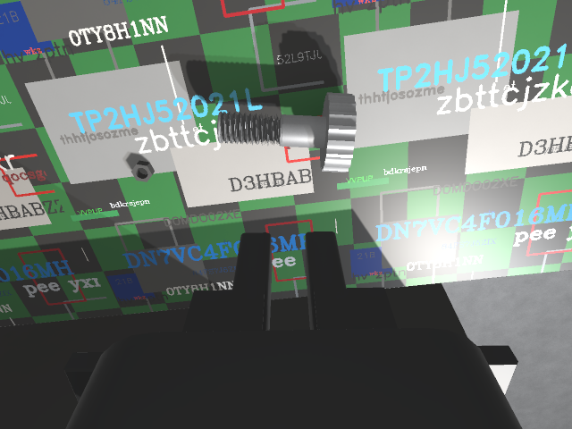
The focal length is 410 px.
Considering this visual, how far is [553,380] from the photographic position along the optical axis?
1636 mm

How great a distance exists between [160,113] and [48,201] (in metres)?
0.117

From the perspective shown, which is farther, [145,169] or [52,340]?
[52,340]

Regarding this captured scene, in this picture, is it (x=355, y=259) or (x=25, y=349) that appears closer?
(x=355, y=259)

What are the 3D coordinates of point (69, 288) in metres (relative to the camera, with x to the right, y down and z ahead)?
(-0.187, 0.064, 0.353)

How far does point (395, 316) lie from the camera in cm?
78.2

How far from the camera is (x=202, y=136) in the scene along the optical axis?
11.05 inches

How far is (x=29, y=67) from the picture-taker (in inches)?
10.15

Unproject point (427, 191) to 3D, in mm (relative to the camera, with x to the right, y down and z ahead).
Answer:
(105, -17, 302)

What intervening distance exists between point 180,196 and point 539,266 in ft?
0.970

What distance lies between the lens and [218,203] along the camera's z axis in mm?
308

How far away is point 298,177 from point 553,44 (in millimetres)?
179

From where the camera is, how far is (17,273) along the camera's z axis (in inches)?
13.56

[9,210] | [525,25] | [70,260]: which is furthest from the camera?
[70,260]

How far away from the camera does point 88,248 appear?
0.331 meters

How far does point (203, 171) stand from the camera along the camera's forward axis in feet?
0.966

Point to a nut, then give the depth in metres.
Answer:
(140,175), 0.293 metres

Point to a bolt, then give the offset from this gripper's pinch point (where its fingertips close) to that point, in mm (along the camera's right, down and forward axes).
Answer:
[301, 130], offset (8, -63, 88)

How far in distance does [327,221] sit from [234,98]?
11.5 cm
